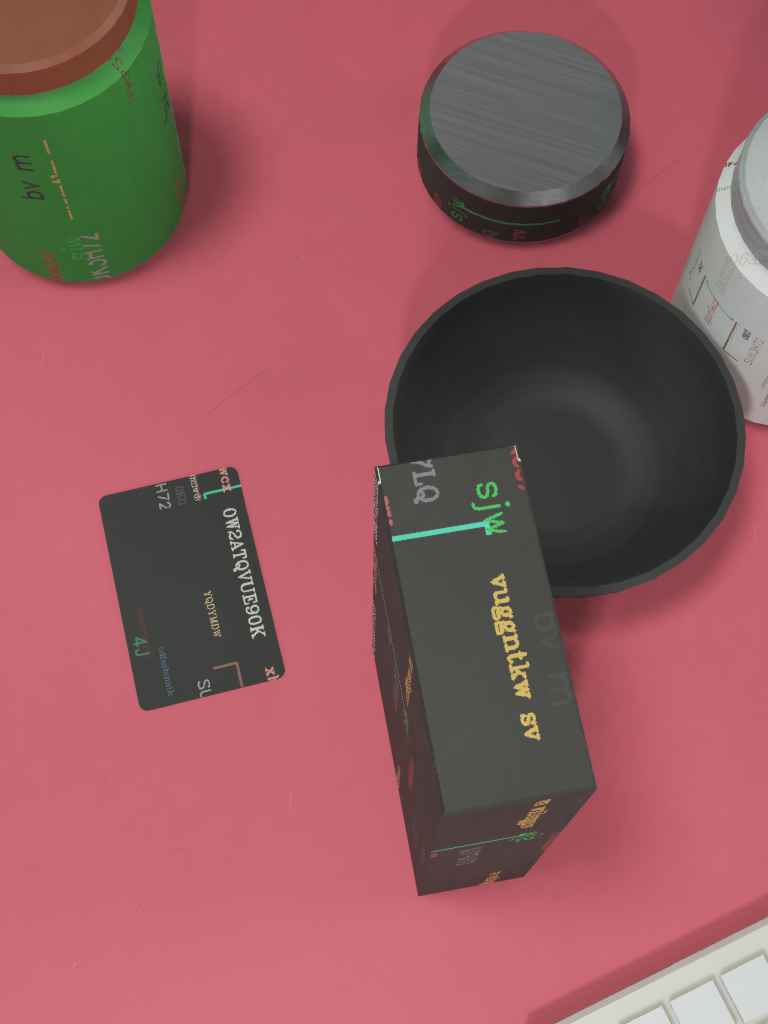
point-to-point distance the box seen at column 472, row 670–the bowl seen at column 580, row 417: 9.0 in
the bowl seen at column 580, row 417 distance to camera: 21.7 in
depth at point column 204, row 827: 19.6 in
